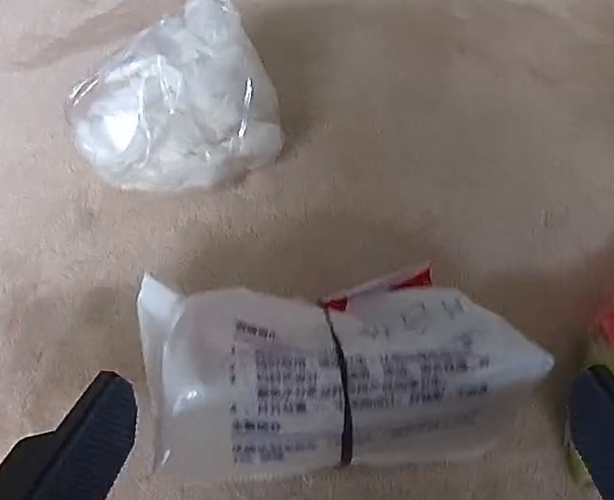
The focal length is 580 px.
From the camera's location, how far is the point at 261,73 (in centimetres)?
15.0

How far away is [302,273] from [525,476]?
7.8 centimetres

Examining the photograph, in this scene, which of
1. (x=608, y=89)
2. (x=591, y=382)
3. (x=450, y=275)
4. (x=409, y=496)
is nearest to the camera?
(x=591, y=382)

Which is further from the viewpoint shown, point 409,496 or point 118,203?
point 118,203

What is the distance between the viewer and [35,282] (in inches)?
6.08

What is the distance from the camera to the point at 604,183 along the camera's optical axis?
0.170 m

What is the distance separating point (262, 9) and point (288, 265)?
0.116 meters

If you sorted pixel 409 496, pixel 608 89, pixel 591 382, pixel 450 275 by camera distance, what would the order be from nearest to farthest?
pixel 591 382 → pixel 409 496 → pixel 450 275 → pixel 608 89

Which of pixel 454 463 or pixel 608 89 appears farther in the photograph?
pixel 608 89

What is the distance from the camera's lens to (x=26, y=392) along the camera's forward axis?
137 mm

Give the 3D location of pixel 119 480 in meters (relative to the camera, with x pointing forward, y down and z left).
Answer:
(0.125, 0.055, 0.045)

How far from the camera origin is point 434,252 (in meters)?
0.158

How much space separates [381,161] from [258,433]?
0.099 meters

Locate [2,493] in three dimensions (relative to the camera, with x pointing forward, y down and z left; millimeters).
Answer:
(70, 36, 45)

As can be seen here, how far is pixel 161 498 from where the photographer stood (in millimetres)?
123

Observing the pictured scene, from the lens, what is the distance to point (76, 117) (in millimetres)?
139

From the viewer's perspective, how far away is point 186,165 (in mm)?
149

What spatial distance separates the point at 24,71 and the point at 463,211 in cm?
17.3

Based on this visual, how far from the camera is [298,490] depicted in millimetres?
124

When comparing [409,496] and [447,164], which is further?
[447,164]

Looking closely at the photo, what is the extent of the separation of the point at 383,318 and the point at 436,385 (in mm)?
17

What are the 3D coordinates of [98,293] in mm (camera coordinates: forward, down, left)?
(152, 12, 58)

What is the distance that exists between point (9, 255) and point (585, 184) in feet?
0.597
